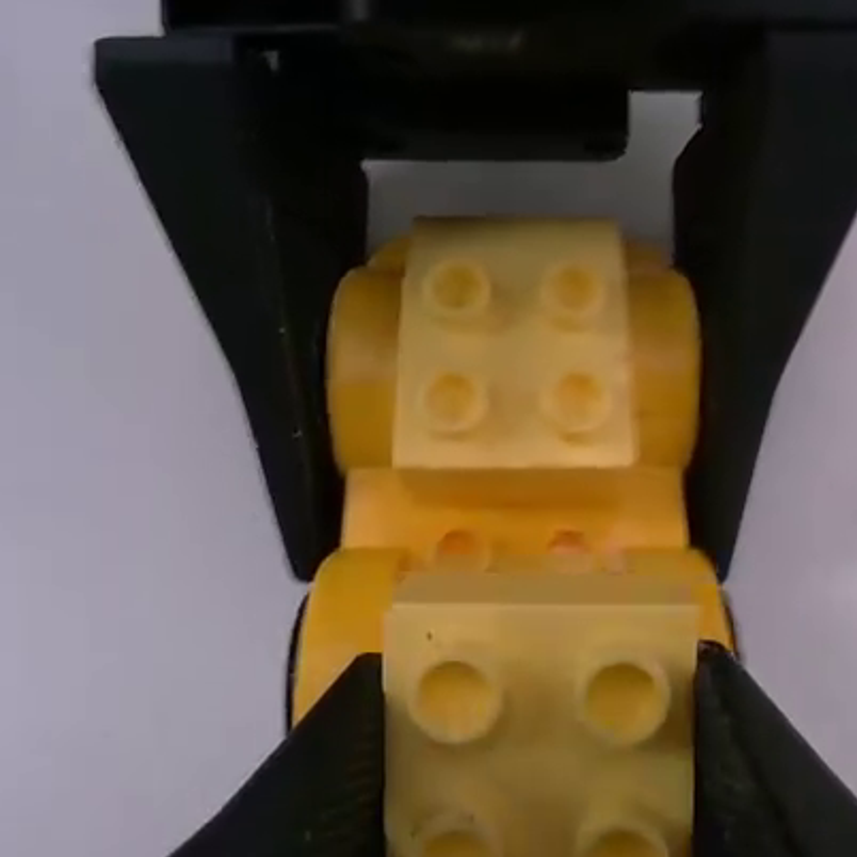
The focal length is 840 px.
How would you describe where the yellow block near column 512, row 337 is, relative to the fingers, on all three gripper axes, in millimetres?
Answer: left 3 millimeters, up 30 millimeters and forward 34 millimeters
